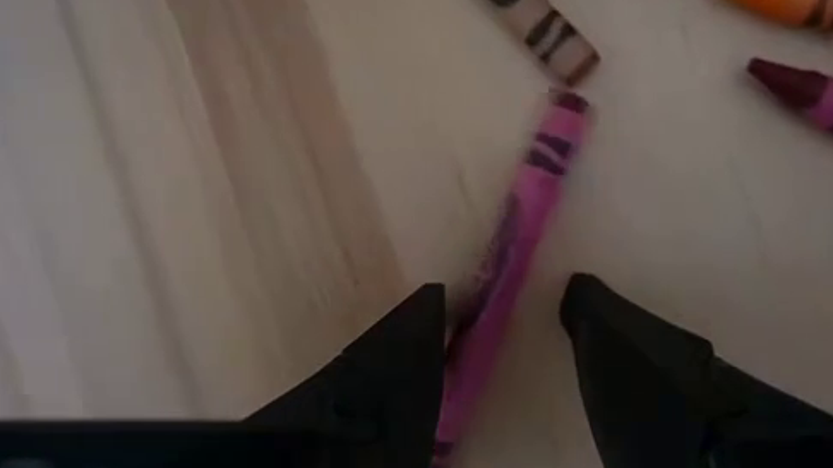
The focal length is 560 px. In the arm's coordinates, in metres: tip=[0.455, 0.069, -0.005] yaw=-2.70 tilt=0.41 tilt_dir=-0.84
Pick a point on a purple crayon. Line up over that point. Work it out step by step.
Purple crayon: pixel (475, 331)
Spot straight below the gripper: (521, 311)
Error right in the picture ≈ -0.008 m
Error up in the picture ≈ -0.003 m
Picture right, in the arm's axes = (cos(yaw), sin(yaw)) = (cos(-2.70), sin(-2.70)) = (-0.904, -0.427)
Picture up, in the arm's axes = (-sin(yaw), cos(yaw)) = (0.427, -0.904)
Move = error right × picture right + error up × picture up = -0.008 × (-0.904, -0.427) + (-0.003) × (0.427, -0.904) = (0.006, 0.006) m
Goal = tip + move = (0.455, 0.069) + (0.006, 0.006) = (0.461, 0.075) m
Distance to move = √(0.006² + 0.006²) = 0.008 m
Lined up before moving (within 0.02 m)? 0.008 < 0.02, so yes
